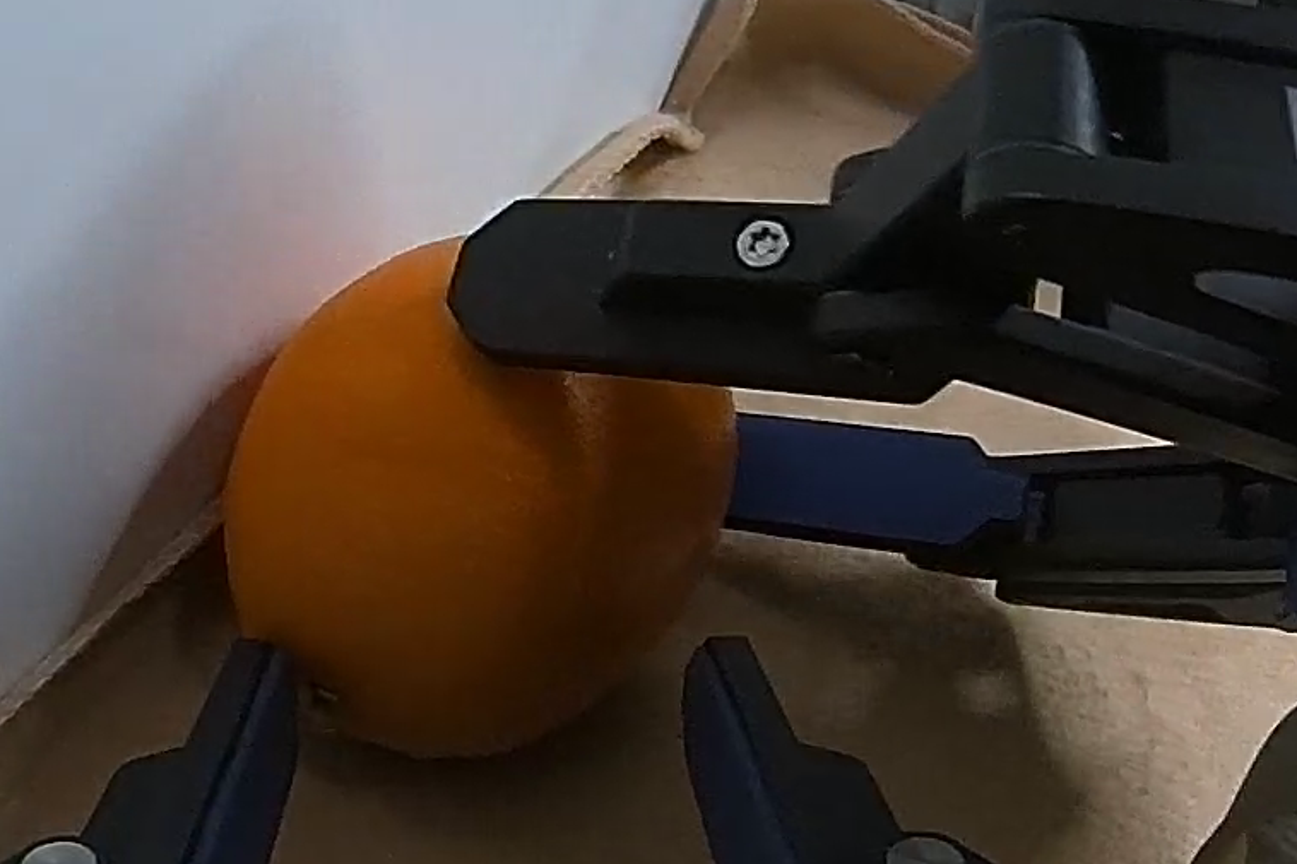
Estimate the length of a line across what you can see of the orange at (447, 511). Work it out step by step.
True size ~ 5.7 cm
Endpoints: (253, 402), (663, 632)
Size in the image = sqrt((663 - 253)**2 + (632 - 402)**2) = 470 px
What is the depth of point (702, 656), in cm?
11.3
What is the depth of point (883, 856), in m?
0.076
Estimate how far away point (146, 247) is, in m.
0.111
